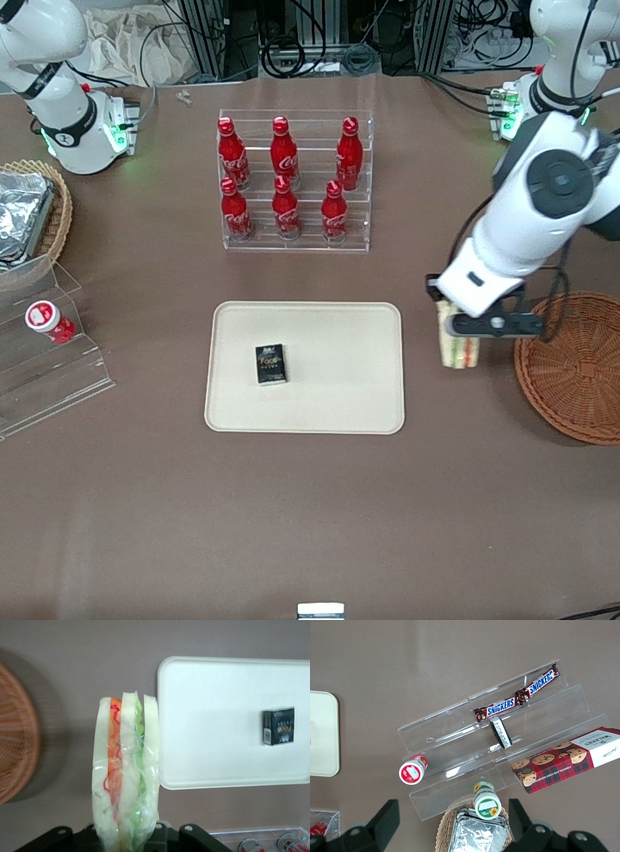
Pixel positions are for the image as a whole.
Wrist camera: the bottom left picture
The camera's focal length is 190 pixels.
Prompt: The wrapped sandwich at pixel (x=127, y=770) is how far from the camera?
(A) 20 mm
(B) 35 mm
(C) 61 mm
(D) 108 mm
Response: (D)

Prompt: What distance separates the cream tray at pixel (x=212, y=721) from the camera?
(A) 200 mm
(B) 53 mm
(C) 103 mm
(D) 387 mm
Response: (D)

Prompt: depth from camera for the brown woven basket at pixel (x=14, y=750)
(A) 344 mm
(B) 198 mm
Response: (A)

